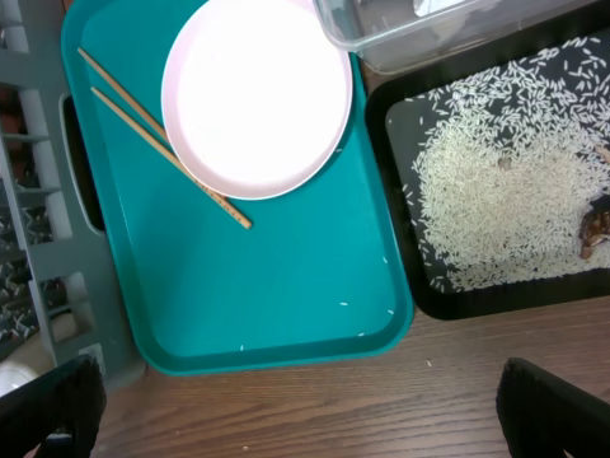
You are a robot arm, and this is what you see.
Operator: depth from camera for the spot at pixel (67,421)
Measure in mm. Tell me briefly.
Robot: About 81 mm.
Operator: Estimate the distance between the camera and the spot at pixel (346,222). Measure in mm. Tell me briefly.
Robot: The spot at pixel (346,222) sits about 366 mm away.
Operator: Let me know the depth of the spot at pixel (127,208). Measure in mm. Tell me briefly.
Robot: It's roughly 447 mm from the lens.
Operator: Of the two, the spot at pixel (522,344) and the spot at pixel (64,412), which is closest to the camera? Tell me briefly.
Robot: The spot at pixel (64,412) is closer to the camera.
Operator: From the camera's viewpoint, is the spot at pixel (314,83) closer in than the spot at pixel (132,439)? Answer yes or no.
Robot: yes
Operator: Checking: how far is the spot at pixel (522,344) from the spot at pixel (64,412)? Measure in mm. Tell me briefly.
Robot: I'd say 340 mm.
